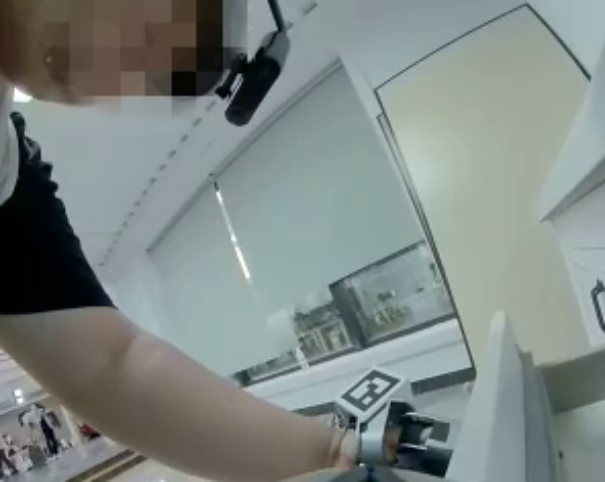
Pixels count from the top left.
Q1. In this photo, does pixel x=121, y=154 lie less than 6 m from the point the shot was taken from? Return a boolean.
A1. True

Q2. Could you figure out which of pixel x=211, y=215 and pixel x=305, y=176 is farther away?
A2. Pixel x=211, y=215

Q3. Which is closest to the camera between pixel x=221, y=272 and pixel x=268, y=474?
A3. Pixel x=268, y=474

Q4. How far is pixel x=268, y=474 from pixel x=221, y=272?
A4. 3.31 m

